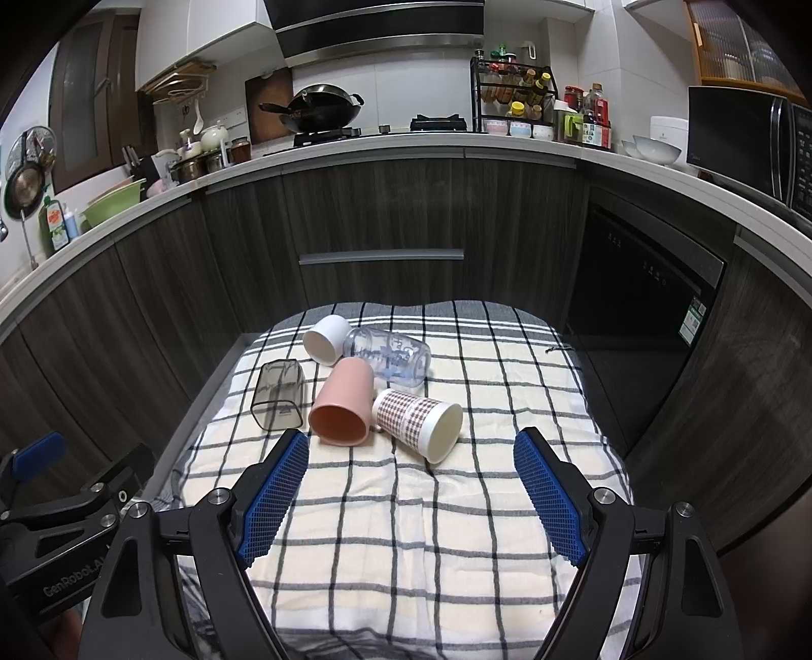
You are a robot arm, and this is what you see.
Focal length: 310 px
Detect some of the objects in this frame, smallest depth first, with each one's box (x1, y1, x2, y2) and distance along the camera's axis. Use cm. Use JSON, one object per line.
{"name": "checkered paper cup", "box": [372, 389, 463, 463], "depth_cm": 32.1}
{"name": "gray transparent cup", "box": [251, 359, 304, 432], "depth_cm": 39.3}
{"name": "pink cup", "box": [309, 357, 374, 447], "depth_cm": 39.7}
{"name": "clear plastic cup", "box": [343, 327, 431, 388], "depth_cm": 44.2}
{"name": "white cup", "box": [303, 315, 352, 366], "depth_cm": 47.5}
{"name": "black wok", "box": [288, 84, 360, 110], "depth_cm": 80.6}
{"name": "black wok", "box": [259, 94, 364, 133], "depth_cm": 90.8}
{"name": "white bowl", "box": [532, 125, 554, 141], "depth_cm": 92.4}

